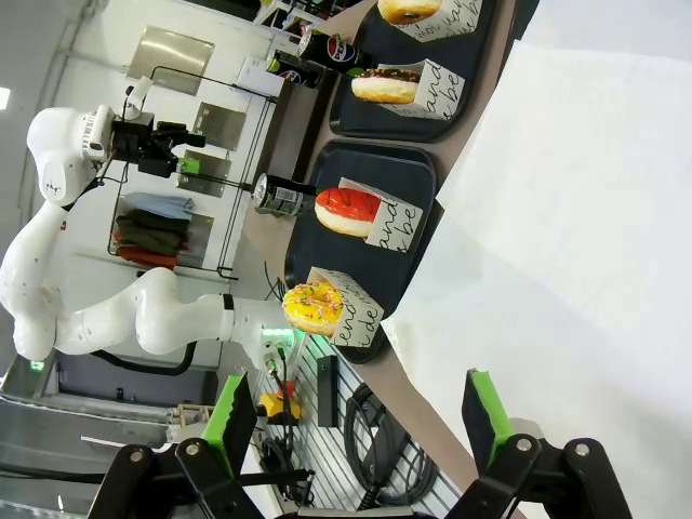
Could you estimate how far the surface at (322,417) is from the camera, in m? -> About 0.785 m.
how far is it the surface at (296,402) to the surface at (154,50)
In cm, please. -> 362.8 cm or so.
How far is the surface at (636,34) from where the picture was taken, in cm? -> About 20.4 cm from the camera.
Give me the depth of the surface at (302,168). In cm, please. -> That's 72.3 cm.
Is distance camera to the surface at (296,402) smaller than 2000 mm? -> Yes
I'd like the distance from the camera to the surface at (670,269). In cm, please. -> About 18.4 cm.
